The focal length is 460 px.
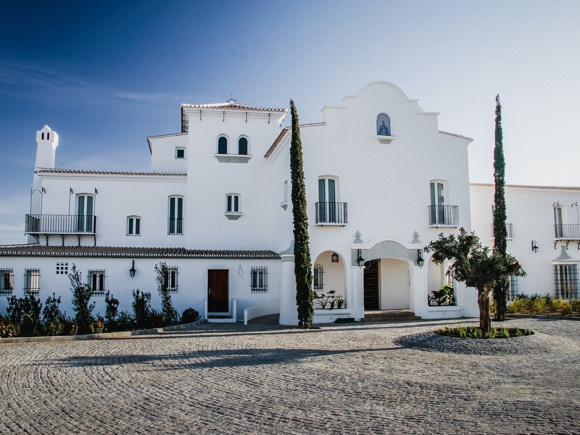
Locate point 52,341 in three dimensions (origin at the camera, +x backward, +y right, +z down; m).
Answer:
(-13.53, -7.07, 3.69)

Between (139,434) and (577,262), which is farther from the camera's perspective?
(577,262)

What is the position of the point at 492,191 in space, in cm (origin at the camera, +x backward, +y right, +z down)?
(-2443, 1078, -137)

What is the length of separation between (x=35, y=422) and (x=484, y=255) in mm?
12139

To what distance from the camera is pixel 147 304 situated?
19.1 meters

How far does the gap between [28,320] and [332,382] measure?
11.1m

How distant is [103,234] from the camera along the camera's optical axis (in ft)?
76.3

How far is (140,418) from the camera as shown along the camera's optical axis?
21.9 ft

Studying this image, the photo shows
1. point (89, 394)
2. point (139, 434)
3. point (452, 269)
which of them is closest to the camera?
point (139, 434)

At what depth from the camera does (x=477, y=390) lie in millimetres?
8064

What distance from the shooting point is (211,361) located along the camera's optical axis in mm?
10592

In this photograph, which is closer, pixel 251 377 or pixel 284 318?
pixel 251 377

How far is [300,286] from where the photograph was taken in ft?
54.6

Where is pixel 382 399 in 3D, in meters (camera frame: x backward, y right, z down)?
(-7.52, 1.51, 2.99)

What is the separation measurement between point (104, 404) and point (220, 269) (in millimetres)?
13929

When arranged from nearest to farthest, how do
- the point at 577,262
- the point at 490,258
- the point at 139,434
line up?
the point at 139,434 < the point at 490,258 < the point at 577,262

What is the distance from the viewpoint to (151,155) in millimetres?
27182

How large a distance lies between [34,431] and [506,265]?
12.8 meters

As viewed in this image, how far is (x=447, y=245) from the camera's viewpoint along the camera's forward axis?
46.4 ft

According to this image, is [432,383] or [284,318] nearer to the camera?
[432,383]

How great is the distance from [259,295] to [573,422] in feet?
51.5

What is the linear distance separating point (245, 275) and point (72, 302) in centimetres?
729

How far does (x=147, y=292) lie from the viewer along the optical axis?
19.9 m
